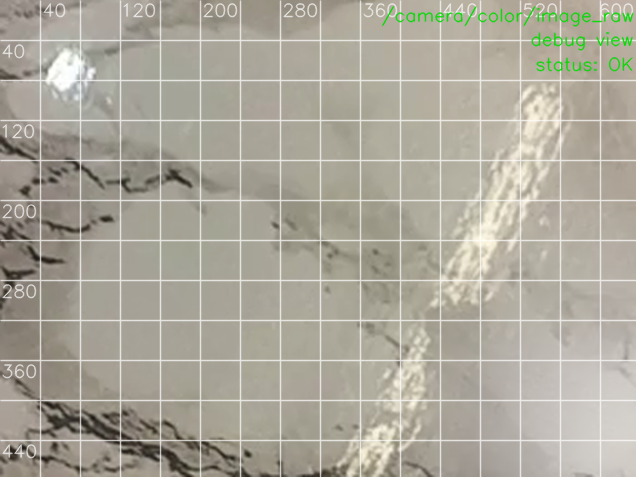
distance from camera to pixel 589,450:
11.5 cm
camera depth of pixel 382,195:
12.9 cm
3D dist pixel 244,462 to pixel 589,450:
5.8 cm
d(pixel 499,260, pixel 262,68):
5.6 cm
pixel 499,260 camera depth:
12.3 cm
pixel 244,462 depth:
12.6 cm
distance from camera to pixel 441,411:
12.1 cm
